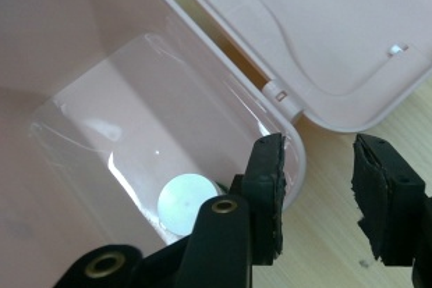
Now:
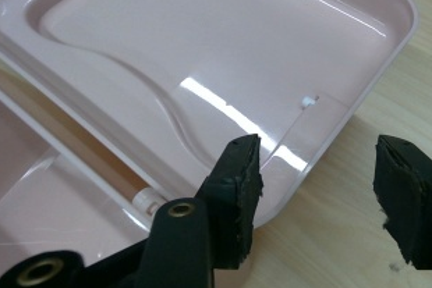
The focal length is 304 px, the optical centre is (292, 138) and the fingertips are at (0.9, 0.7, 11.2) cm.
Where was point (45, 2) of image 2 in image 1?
out of view
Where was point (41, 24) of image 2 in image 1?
out of view
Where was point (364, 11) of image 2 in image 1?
out of view
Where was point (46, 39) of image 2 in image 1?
out of view
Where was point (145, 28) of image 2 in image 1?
out of view
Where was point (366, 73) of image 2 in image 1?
out of view
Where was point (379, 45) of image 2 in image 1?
out of view
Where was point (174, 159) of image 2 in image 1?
[283, 68]
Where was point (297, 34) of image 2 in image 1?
out of view
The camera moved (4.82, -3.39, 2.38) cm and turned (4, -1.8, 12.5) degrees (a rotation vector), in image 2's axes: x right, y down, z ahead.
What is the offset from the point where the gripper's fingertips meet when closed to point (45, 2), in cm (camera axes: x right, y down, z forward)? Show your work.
Match in image 1: out of view, so can't triangulate
Depth ≈ 17.8 cm
Right of the camera ≈ -14.6 cm
Down from the camera ≈ -8.1 cm
From the fingertips = (right, down, depth) - fingertips = (-14.6, -8.1, 17.8) - (0.9, 0.7, 11.2) = (-15.5, -8.8, 6.6) cm
If I closed now, would that point be between the fingertips? no
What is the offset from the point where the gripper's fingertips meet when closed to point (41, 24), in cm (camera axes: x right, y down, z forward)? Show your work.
Match in image 1: out of view, so can't triangulate
Depth ≈ 17.5 cm
Right of the camera ≈ -14.6 cm
Down from the camera ≈ -6.7 cm
From the fingertips = (right, down, depth) - fingertips = (-14.6, -6.7, 17.5) - (0.9, 0.7, 11.2) = (-15.5, -7.4, 6.3) cm
If I closed now, would that point be between the fingertips? no
